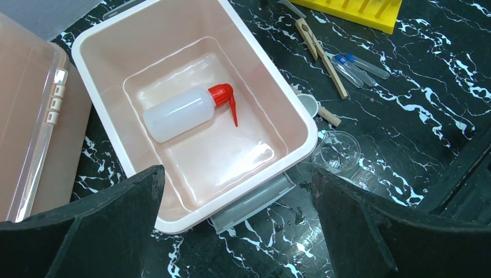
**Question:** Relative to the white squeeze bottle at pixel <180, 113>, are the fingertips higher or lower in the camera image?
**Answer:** The fingertips are lower in the camera image.

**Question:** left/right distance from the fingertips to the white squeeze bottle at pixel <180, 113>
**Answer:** It's 9 cm left.

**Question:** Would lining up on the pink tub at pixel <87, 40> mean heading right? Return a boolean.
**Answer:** False

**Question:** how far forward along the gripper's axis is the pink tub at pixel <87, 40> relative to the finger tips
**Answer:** Looks like 23 cm.

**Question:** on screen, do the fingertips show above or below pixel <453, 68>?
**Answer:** The fingertips appear below pixel <453, 68> in the photo.

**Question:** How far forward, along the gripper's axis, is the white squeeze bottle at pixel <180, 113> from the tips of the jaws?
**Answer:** About 20 cm, forward only.

